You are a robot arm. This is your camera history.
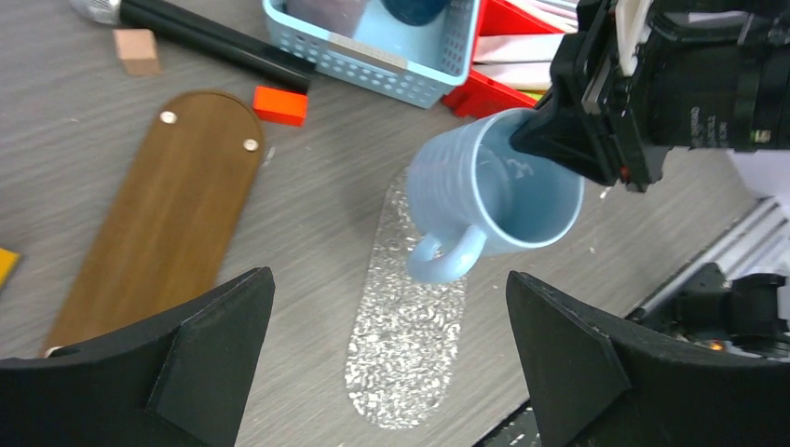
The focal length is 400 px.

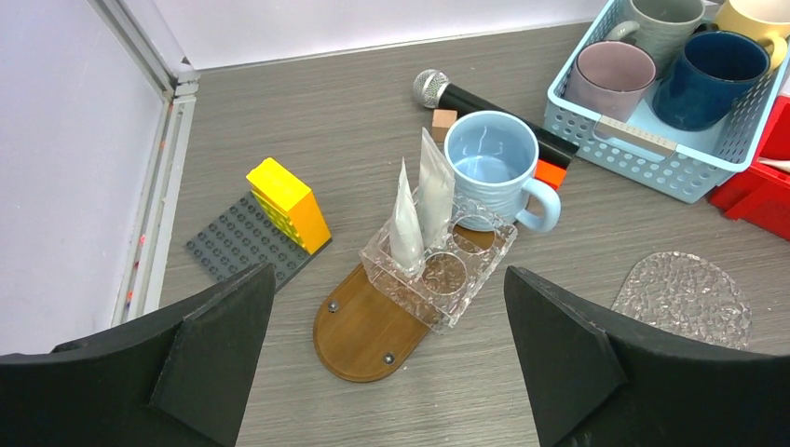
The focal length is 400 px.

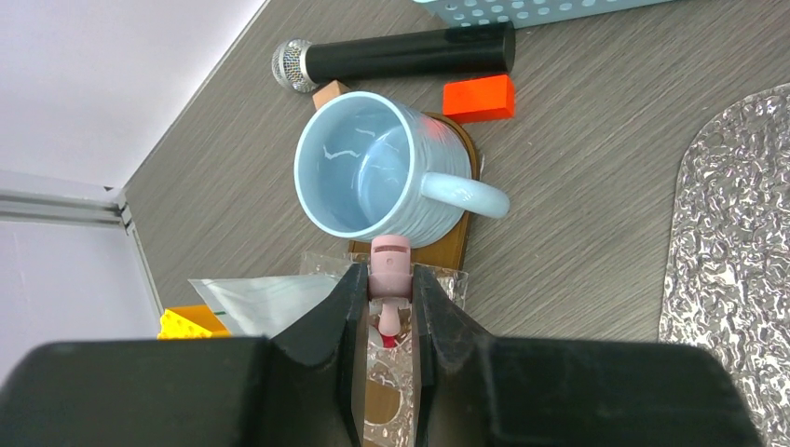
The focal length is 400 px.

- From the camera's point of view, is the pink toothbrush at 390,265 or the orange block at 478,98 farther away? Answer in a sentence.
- My answer is the orange block.
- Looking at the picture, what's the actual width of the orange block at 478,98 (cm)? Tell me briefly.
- About 3.2cm, judging by the image.
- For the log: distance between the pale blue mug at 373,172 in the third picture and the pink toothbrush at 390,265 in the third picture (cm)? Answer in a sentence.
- I'd say 20.8cm.
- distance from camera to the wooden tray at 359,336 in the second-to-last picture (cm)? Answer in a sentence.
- The wooden tray at 359,336 in the second-to-last picture sits about 39.5cm away.
